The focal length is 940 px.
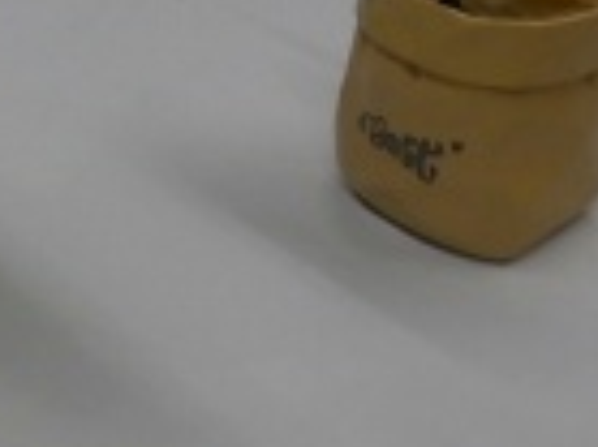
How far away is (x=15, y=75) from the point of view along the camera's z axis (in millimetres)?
388

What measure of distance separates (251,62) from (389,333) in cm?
17.5

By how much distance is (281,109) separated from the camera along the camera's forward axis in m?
0.364

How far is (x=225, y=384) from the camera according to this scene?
0.243 meters

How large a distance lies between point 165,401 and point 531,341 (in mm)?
99

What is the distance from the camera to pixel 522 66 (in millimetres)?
246

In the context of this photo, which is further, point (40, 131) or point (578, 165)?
point (40, 131)

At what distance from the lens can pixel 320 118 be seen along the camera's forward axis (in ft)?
1.173

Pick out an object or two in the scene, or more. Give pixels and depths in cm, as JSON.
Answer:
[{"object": "cup", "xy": [488, 83], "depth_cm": 25.0}]

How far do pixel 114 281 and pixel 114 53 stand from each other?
158 millimetres

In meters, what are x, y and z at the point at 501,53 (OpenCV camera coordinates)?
(0.051, -0.043, 0.245)

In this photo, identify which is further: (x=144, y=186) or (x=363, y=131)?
(x=144, y=186)

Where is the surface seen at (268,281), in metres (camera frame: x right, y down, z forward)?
(-0.009, 0.017, 0.277)

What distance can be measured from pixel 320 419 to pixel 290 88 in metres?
0.178

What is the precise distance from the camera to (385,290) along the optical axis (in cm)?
27.4

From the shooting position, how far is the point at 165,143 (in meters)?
0.342

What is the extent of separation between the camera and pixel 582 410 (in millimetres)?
235

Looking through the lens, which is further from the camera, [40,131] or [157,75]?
[157,75]
